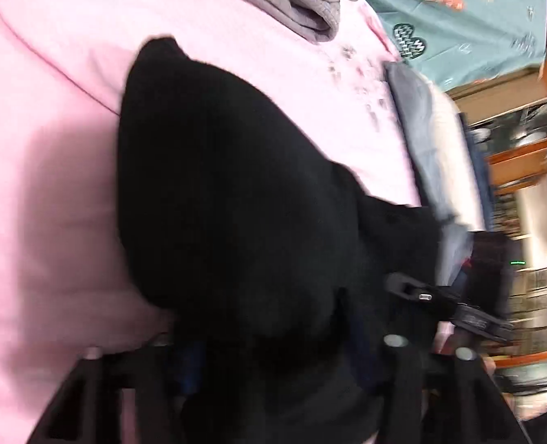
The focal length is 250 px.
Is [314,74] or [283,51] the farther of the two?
[314,74]

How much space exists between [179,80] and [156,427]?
131 mm

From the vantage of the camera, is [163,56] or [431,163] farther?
[431,163]

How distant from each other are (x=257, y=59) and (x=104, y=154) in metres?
0.152

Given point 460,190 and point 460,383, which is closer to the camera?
point 460,383

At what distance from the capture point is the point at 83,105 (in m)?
0.085

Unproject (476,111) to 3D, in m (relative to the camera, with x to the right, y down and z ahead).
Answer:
(0.892, -0.499, 0.753)

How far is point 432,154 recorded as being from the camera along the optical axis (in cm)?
50.2

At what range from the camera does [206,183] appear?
94mm

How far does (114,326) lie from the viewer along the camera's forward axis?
0.266 feet

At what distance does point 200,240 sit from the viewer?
9.0cm

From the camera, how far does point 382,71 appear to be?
1.406 ft

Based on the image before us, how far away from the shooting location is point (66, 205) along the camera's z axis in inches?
2.98

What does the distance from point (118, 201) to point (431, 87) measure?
30.02 inches

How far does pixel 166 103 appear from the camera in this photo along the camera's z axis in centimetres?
9.7

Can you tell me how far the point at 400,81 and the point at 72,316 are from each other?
0.596 metres

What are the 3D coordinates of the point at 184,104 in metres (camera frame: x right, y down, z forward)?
(-0.039, -0.052, 0.097)
